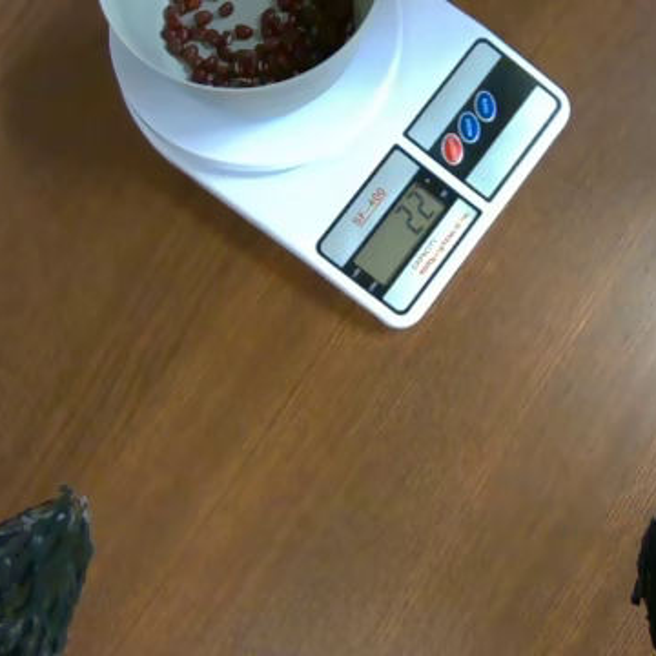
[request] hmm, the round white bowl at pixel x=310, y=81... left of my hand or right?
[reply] left
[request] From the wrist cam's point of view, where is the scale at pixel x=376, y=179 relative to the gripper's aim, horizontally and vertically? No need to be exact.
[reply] right by 0 cm; up by 1 cm
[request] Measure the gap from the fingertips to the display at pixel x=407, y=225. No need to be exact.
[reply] 22 cm
